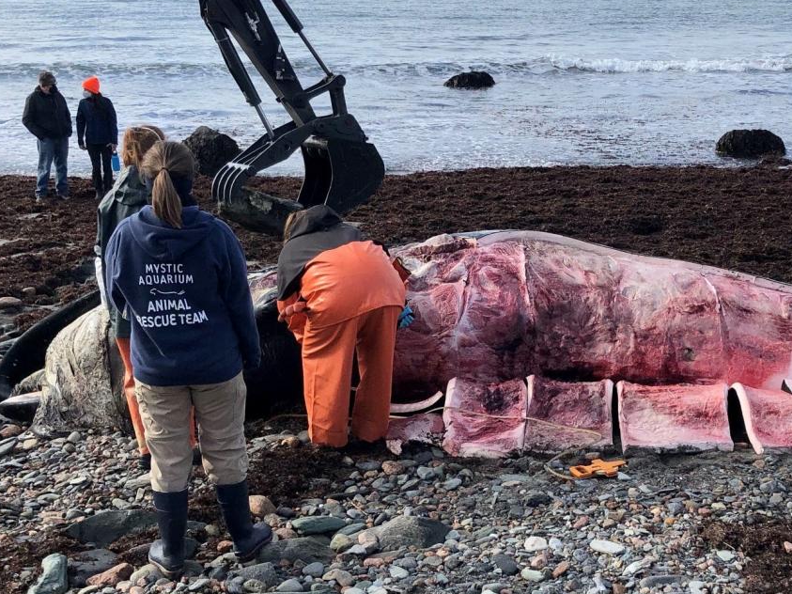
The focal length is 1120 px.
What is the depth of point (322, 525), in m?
6.324
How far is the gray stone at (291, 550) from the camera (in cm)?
598.4
